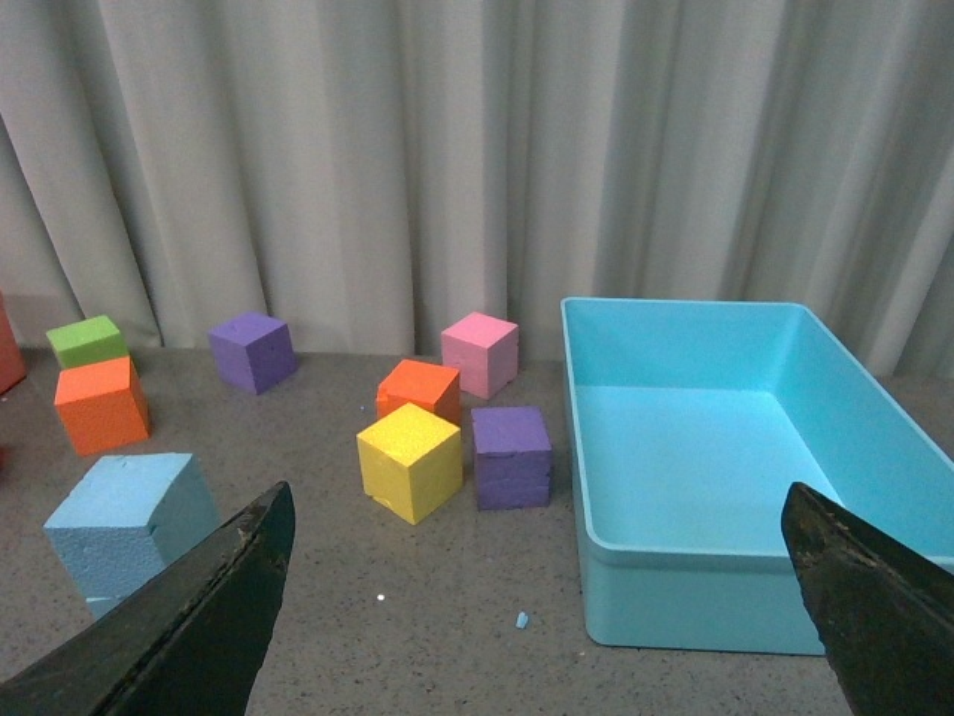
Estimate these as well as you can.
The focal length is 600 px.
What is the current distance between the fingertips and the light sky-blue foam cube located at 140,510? 296 mm
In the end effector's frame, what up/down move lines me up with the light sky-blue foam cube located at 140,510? down by 159 mm
